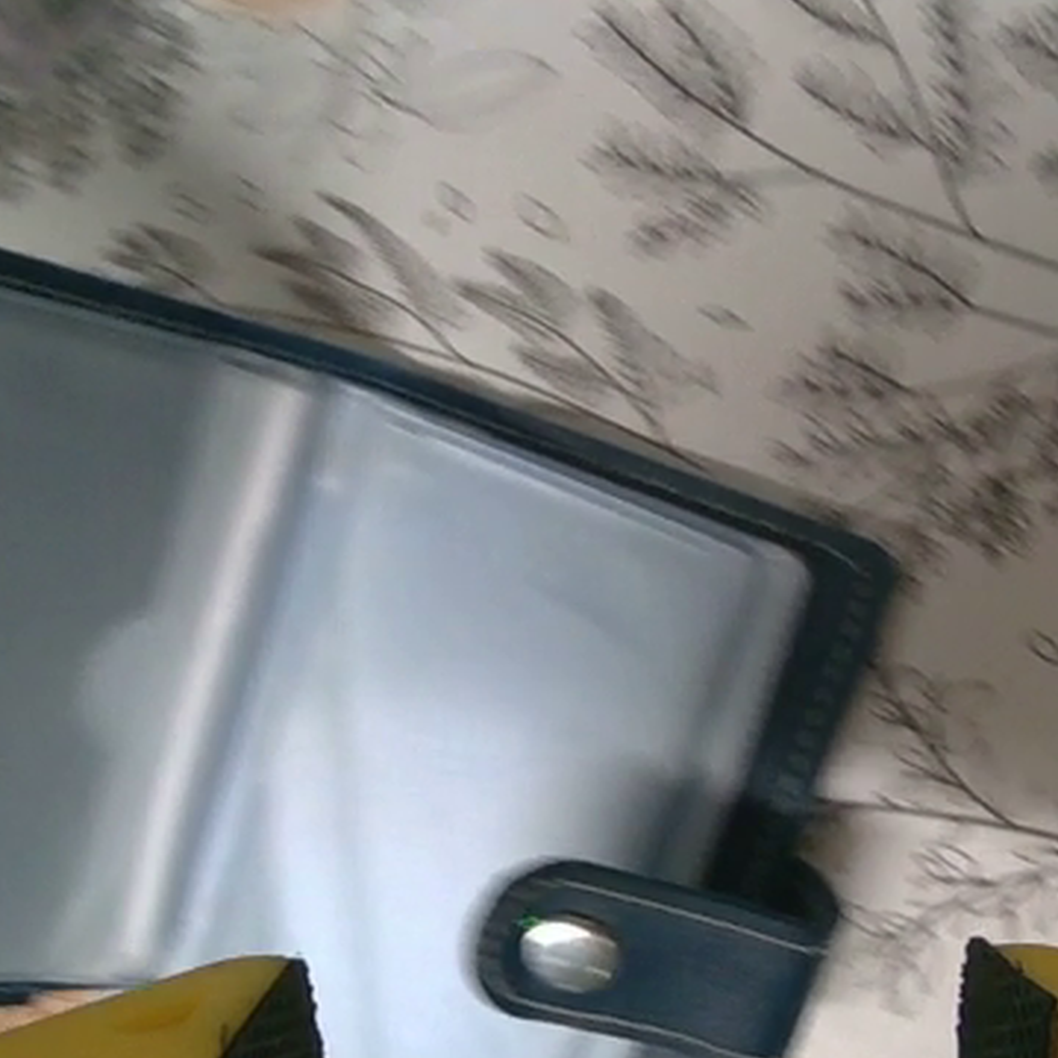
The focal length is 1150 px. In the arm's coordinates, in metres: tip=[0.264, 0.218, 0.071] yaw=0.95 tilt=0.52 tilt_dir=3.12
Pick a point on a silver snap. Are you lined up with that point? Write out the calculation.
Silver snap: pixel (568, 956)
Going straight down, the gripper lands at: (771, 839)
Gap right in the picture: about -0.020 m
Gap up in the picture: about -0.010 m
Picture right, in the arm's axes = (cos(yaw), sin(yaw)) = (cos(0.95), sin(0.95)) = (0.582, 0.813)
Picture up, in the arm's axes = (-sin(yaw), cos(yaw)) = (-0.813, 0.582)
Move = gap right * picture right + gap up * picture up = -0.020 * (0.582, 0.813) + (-0.010) * (-0.813, 0.582) = (-0.004, -0.022) m
New position = tip + move = (0.264, 0.218) + (-0.004, -0.022) = (0.260, 0.196) m
Distance to move = sqrt((-0.004)^2 + (-0.022)^2) = 0.022 m
Lined up (within 0.02 m)? 0.022 >= 0.02, so no
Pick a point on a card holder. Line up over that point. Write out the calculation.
Card holder: pixel (265, 627)
Going straight down, the gripper lands at: (771, 839)
Gap right in the picture: about -0.078 m
Gap up in the picture: about 0.027 m
Picture right, in the arm's axes = (cos(yaw), sin(yaw)) = (cos(0.95), sin(0.95)) = (0.582, 0.813)
Picture up, in the arm's axes = (-sin(yaw), cos(yaw)) = (-0.813, 0.582)
Move = gap right * picture right + gap up * picture up = -0.078 * (0.582, 0.813) + 0.027 * (-0.813, 0.582) = (-0.067, -0.048) m
New position = tip + move = (0.264, 0.218) + (-0.067, -0.048) = (0.197, 0.170) m
Distance to move = sqrt((-0.067)^2 + (-0.048)^2) = 0.082 m
Lined up to begin with (within 0.02 m)? 0.082 >= 0.02, so no
